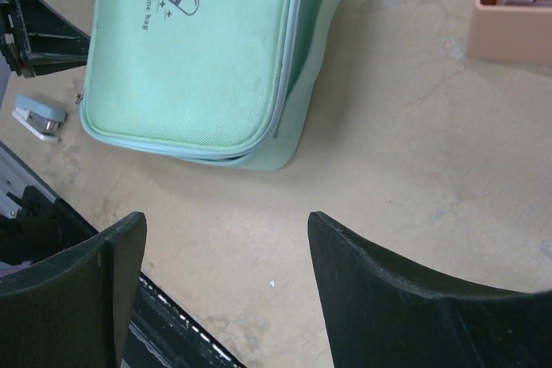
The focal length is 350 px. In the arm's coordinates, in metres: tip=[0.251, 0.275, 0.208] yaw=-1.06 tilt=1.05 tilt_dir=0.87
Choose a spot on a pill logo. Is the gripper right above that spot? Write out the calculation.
Pill logo: at (185, 5)
Spot straight below the gripper: (340, 209)
Error right in the picture ≈ -0.097 m
Error up in the picture ≈ 0.169 m
Picture right, in the arm's axes = (cos(yaw), sin(yaw)) = (cos(-1.06), sin(-1.06)) = (0.489, -0.872)
Picture up, in the arm's axes = (-sin(yaw), cos(yaw)) = (0.872, 0.489)
Move = error right * picture right + error up * picture up = -0.097 * (0.489, -0.872) + 0.169 * (0.872, 0.489) = (0.100, 0.167) m
Target = tip + move = (0.251, 0.275) + (0.100, 0.167) = (0.351, 0.442) m
Distance to move = sqrt(0.100^2 + 0.167^2) = 0.195 m
Lined up (within 0.02 m)? 0.195 >= 0.02, so no
